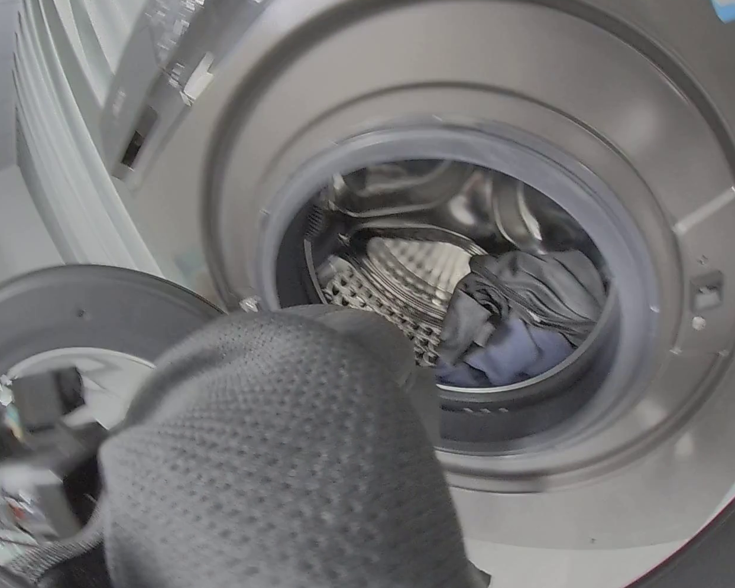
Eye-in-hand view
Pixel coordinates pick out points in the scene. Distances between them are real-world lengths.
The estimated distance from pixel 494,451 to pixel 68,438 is 337 mm.
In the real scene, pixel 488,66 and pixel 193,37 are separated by 196 mm, point to point.
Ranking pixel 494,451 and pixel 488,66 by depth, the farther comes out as pixel 494,451.
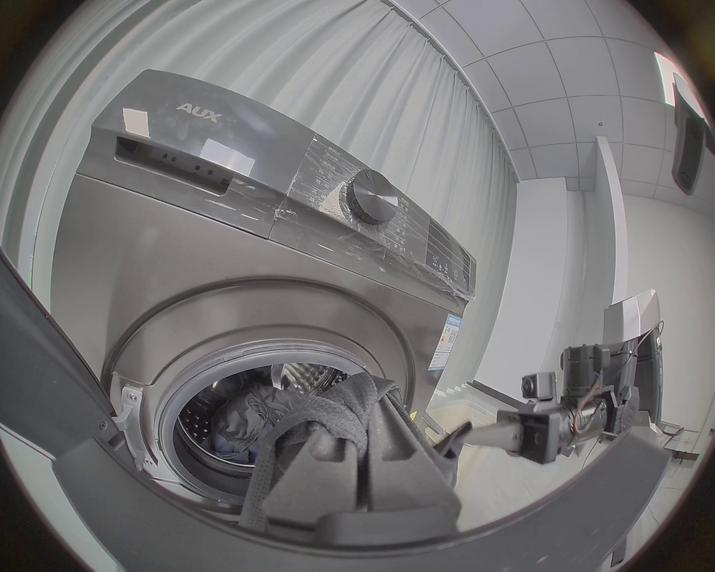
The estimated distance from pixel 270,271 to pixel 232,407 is 372 mm.
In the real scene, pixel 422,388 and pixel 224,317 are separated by 347 mm, point to point.
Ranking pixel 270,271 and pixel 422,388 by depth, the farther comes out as pixel 422,388.
